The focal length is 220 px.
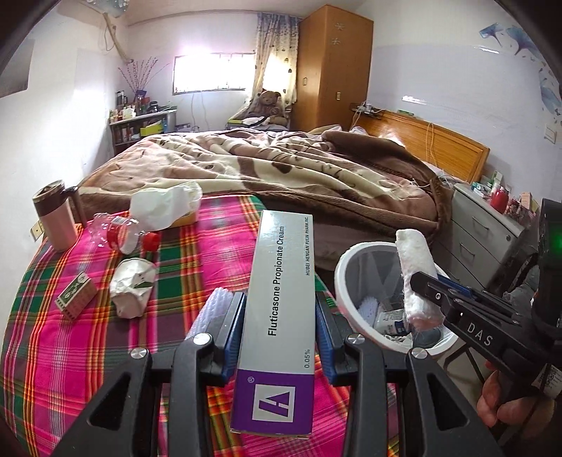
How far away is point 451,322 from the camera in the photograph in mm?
94

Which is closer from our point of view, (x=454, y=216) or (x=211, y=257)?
(x=211, y=257)

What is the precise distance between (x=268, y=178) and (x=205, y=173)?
23.2cm

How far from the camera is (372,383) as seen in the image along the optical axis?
0.053m

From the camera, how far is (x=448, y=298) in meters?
0.113

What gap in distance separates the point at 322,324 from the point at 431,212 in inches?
35.18

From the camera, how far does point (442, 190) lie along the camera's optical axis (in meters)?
0.726

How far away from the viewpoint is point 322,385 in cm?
18.0

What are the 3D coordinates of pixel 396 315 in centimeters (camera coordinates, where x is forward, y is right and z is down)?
(35.1, 22.6, 13.8)

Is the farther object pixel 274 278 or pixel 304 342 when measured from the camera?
pixel 274 278

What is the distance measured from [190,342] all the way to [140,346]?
0.619 ft

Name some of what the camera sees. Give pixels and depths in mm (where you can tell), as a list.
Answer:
- white roll (414, 252): 175 mm
- long cream box (279, 306): 102 mm
- clear bottle (121, 231)
- small green box (75, 295)
- white bin (346, 277): 326 mm
- lilac roll (210, 309)

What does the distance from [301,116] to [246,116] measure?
0.627m

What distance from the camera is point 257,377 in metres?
0.078

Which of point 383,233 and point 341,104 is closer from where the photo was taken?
point 383,233

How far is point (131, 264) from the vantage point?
0.248 meters

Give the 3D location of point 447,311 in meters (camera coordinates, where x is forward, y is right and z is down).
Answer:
(0.102, 0.108, 0.044)

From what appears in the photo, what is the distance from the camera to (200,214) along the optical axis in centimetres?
41.5
